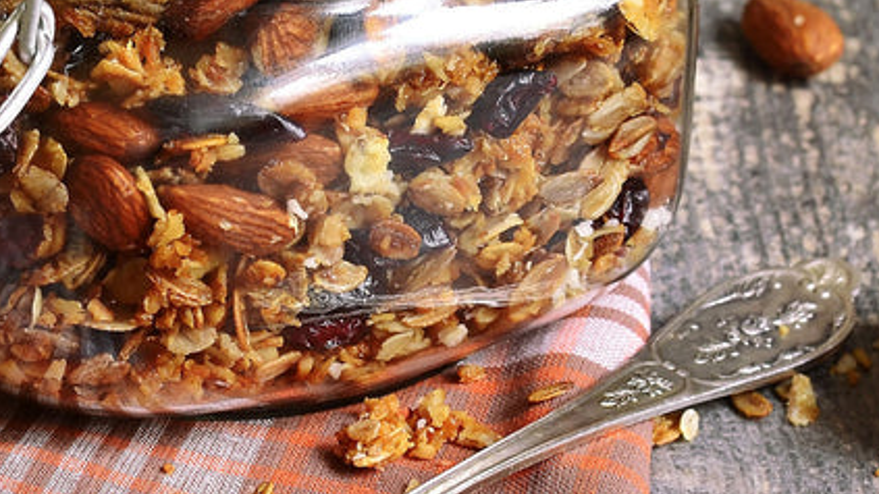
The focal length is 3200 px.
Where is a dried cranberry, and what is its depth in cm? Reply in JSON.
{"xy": [219, 117], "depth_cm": 40.1}
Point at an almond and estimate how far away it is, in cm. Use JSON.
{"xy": [231, 216], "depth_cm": 40.0}
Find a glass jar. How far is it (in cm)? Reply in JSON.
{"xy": [210, 11], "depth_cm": 40.1}
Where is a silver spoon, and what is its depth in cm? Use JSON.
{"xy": [624, 397], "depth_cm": 43.6}
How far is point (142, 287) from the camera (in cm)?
40.7
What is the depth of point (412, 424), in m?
0.438
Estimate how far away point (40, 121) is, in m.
0.403
